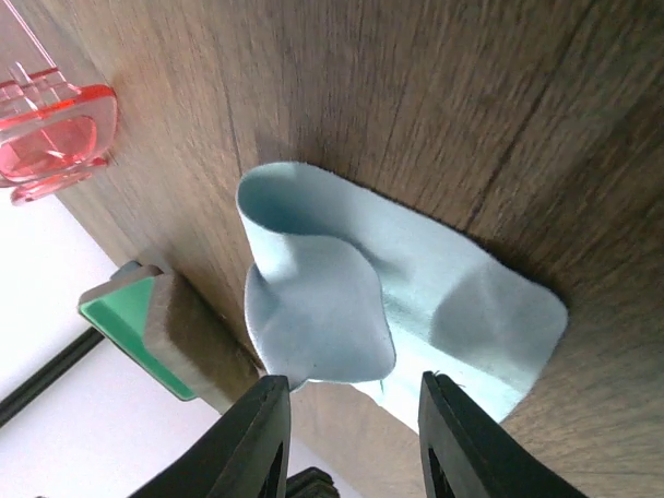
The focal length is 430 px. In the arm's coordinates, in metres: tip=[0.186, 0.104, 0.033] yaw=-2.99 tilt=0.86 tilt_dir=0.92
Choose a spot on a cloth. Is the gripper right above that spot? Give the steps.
Cloth: at (367, 294)
Going straight down, the gripper lands at: (381, 365)
Offset right in the image ≈ -0.012 m
Offset up in the image ≈ 0.009 m
Image right, in the arm's axes = (cos(yaw), sin(yaw)) = (cos(-2.99), sin(-2.99)) = (-0.989, -0.151)
Image up, in the arm's axes = (-sin(yaw), cos(yaw)) = (0.151, -0.989)
Move = offset right × image right + offset up × image up = -0.012 × (-0.989, -0.151) + 0.009 × (0.151, -0.989) = (0.013, -0.007) m
New position = tip + move = (0.186, 0.104) + (0.013, -0.007) = (0.199, 0.097) m
Length of the move = √(0.013² + (-0.007)²) = 0.015 m
Lined up (within 0.02 m)? 0.015 < 0.02, so yes
